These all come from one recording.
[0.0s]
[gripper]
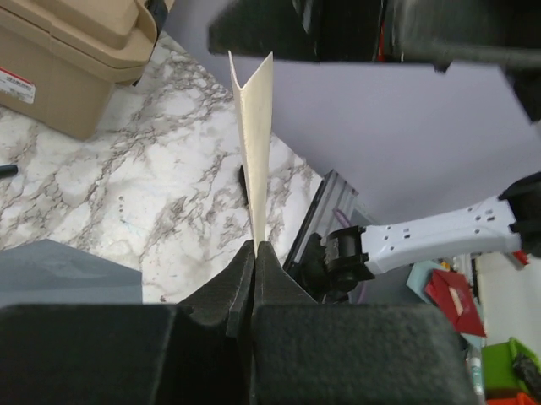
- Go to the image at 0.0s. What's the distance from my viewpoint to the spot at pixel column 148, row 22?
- The spot at pixel column 148, row 22 sits about 14.6 in away.
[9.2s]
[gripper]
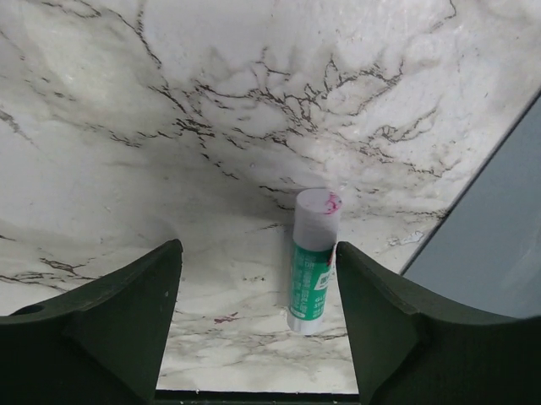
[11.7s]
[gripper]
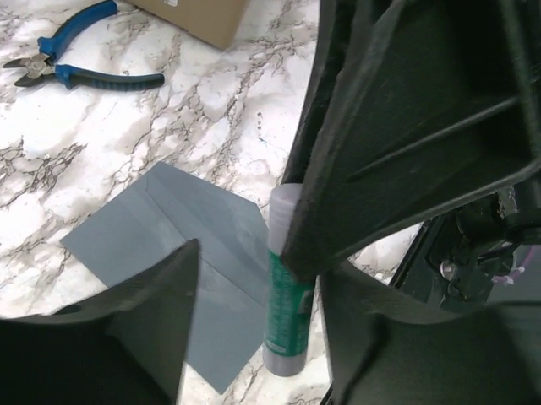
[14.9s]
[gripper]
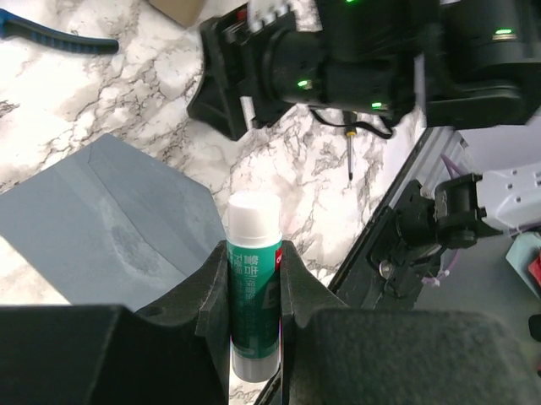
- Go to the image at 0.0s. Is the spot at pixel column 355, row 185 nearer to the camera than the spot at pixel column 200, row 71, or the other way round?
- The spot at pixel column 200, row 71 is the nearer one.
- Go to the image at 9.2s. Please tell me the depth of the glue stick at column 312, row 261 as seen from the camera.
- I'd estimate 5.9 in.
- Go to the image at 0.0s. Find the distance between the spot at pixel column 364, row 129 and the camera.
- It's 28.7 in away.
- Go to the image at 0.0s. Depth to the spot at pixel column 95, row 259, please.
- That's 16.4 in.
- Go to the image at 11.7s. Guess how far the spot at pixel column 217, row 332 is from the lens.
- It's about 13.6 in away.
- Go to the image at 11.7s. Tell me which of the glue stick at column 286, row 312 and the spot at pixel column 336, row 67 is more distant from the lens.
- The glue stick at column 286, row 312 is more distant.
